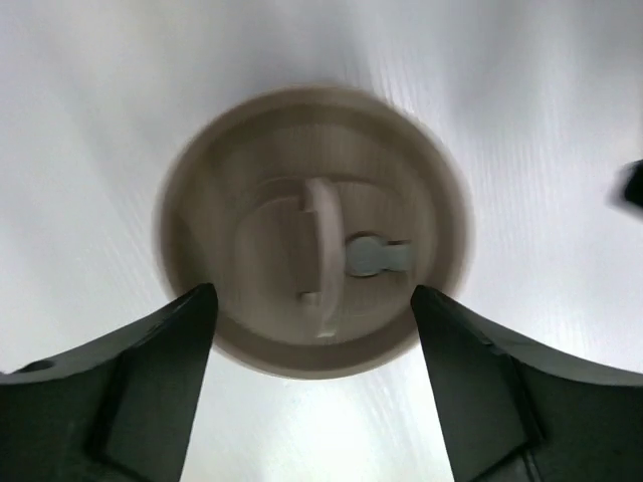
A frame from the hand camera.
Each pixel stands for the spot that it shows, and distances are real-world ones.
The point at [564, 36] to the point at [38, 460], how far?
approximately 0.225 meters
In terms of depth, which comes first from the camera: the point at [439, 294] or the point at [564, 36]?
the point at [439, 294]
Measure the point at [439, 294] to the point at [493, 126], straight line.
approximately 0.103 meters
